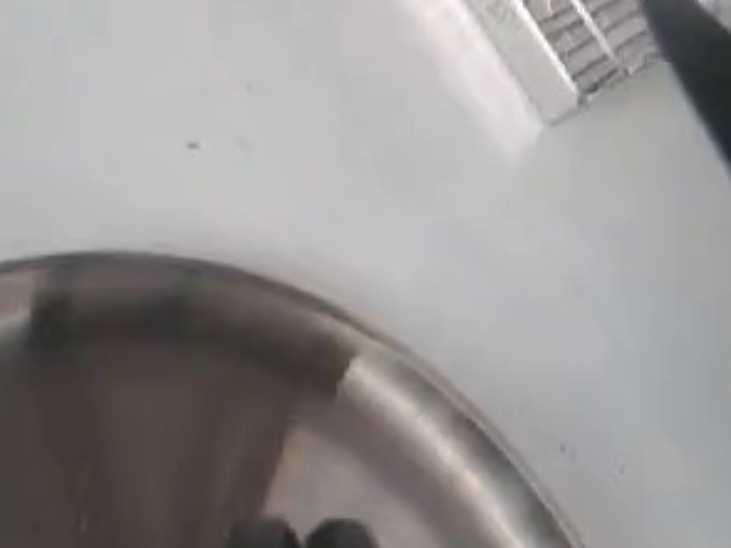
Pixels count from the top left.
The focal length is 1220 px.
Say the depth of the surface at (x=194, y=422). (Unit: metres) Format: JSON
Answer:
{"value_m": 0.274}
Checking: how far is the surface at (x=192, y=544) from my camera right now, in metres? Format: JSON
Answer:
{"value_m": 0.263}
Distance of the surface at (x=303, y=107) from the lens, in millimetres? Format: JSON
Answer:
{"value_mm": 338}
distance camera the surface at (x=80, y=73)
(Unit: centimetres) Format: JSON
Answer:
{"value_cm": 29.5}
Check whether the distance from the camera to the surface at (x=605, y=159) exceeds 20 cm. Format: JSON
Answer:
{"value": true}
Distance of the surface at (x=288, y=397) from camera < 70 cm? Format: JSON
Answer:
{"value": true}
